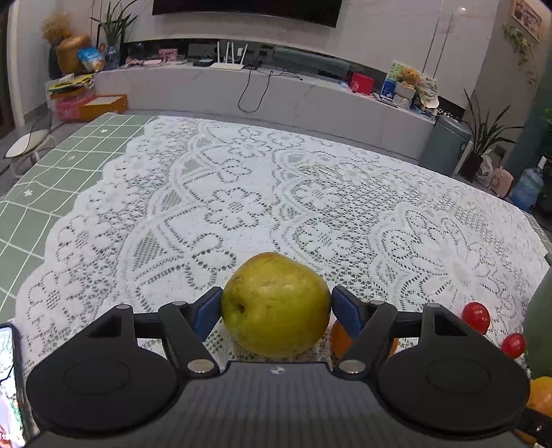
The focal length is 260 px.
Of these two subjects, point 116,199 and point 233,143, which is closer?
point 116,199

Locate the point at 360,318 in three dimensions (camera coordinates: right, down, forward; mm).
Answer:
(36, 38, 103)

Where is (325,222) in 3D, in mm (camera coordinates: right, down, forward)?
(51, -9, 268)

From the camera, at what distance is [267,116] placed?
1492 mm

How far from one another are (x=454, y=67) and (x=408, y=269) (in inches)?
78.59

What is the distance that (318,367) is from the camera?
2.38 inches

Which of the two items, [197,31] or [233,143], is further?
[197,31]

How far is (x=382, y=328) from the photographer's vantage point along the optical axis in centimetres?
8.0

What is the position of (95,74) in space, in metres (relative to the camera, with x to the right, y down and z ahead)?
(-1.297, -1.115, 1.241)

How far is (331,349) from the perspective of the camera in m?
0.162

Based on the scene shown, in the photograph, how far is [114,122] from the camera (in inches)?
15.05

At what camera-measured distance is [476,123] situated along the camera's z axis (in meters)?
1.436

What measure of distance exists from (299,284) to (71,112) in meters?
2.029

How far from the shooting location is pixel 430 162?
1.419 meters

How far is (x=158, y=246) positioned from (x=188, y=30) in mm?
1832

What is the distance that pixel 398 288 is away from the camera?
0.219 metres

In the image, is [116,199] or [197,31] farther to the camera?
[197,31]

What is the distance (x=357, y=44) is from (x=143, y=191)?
68.02 inches

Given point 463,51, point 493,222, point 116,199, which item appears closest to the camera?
point 116,199

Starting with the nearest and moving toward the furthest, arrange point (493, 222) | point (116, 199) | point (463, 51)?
point (116, 199), point (493, 222), point (463, 51)

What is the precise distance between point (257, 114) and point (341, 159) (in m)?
1.278

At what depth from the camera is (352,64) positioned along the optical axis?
4.751ft

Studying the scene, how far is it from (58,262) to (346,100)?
1587mm
